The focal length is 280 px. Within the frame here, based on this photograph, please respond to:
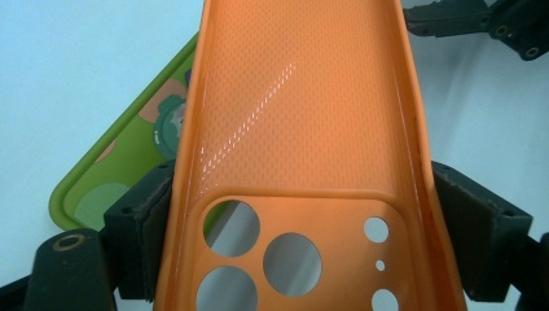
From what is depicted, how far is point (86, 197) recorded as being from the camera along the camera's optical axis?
13.8cm

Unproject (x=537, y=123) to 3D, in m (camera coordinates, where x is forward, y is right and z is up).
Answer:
(0.190, 0.180, 0.022)

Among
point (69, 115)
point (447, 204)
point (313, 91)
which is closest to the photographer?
point (447, 204)

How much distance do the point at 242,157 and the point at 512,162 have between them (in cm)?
18.7

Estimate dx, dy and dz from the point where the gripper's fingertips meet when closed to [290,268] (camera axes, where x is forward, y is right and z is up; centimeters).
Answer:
(3.2, -0.1, -5.1)

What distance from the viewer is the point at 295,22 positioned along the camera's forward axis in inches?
4.15

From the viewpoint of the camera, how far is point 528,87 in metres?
0.20

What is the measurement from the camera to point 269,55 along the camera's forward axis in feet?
0.33

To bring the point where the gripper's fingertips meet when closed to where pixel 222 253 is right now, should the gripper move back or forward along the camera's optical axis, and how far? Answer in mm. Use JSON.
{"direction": "forward", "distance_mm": 32}

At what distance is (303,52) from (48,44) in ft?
0.59

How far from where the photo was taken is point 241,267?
0.243ft

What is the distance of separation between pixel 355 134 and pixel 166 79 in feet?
0.40

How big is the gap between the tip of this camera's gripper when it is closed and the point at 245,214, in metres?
0.05

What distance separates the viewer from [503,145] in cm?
18.2

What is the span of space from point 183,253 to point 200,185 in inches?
0.73

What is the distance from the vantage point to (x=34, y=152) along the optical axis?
156mm

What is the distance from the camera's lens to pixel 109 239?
0.06m

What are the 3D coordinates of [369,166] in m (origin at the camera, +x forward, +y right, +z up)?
(0.085, 0.029, -0.003)

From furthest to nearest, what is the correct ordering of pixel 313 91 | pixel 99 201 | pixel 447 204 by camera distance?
pixel 99 201, pixel 313 91, pixel 447 204

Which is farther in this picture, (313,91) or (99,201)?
(99,201)

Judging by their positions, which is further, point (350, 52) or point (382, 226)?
point (382, 226)

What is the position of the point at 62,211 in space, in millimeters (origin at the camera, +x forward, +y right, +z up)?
(135, -102, -27)

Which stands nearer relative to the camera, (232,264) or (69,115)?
(232,264)

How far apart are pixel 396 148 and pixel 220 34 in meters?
0.07

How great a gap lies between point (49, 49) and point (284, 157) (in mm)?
188

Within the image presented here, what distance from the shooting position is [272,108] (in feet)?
0.30

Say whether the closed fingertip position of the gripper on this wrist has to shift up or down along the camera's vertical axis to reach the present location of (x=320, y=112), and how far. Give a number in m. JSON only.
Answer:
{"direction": "up", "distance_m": 0.022}
